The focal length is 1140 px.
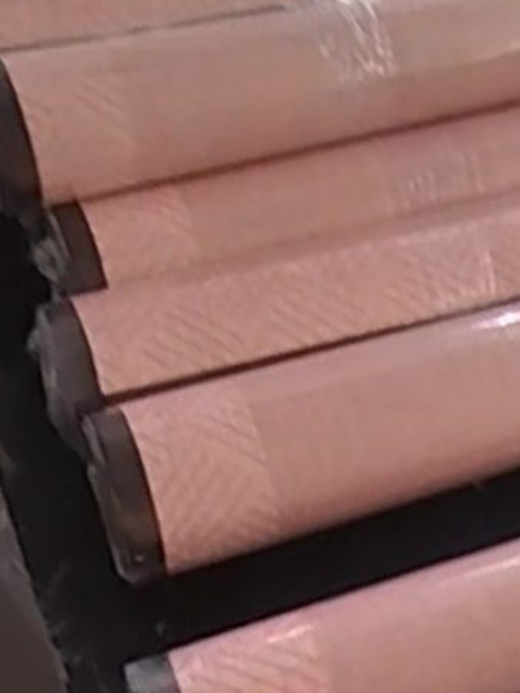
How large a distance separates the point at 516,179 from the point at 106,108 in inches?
10.73

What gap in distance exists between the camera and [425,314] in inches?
26.39

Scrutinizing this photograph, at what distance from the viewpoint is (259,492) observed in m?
0.579

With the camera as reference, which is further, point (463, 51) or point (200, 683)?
point (463, 51)

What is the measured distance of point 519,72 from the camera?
773mm

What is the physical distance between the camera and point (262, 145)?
2.424ft

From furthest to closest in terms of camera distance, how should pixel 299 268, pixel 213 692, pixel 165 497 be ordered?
pixel 299 268 > pixel 165 497 > pixel 213 692

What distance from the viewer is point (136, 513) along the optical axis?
1.914 ft

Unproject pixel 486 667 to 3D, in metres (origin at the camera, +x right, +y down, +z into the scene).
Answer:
(0.101, 0.144, 0.496)

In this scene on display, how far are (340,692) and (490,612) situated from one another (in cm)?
8.1

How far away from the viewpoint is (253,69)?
0.715 metres

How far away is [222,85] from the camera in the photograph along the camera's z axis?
713mm

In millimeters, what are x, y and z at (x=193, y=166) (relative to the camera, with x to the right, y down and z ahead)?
(-42, -114, 731)

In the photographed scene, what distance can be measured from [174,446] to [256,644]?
0.121 meters

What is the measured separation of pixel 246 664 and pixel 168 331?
0.705ft

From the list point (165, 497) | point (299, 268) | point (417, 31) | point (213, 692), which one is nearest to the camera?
point (213, 692)

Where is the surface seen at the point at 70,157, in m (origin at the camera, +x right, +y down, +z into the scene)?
(-0.113, -0.113, 0.693)

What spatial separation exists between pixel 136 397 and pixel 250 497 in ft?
0.298

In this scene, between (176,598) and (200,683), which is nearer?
(200,683)

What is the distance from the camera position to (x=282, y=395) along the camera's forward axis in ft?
1.954

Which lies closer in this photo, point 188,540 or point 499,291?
point 188,540

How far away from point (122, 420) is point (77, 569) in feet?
0.297

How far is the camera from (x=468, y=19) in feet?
2.500
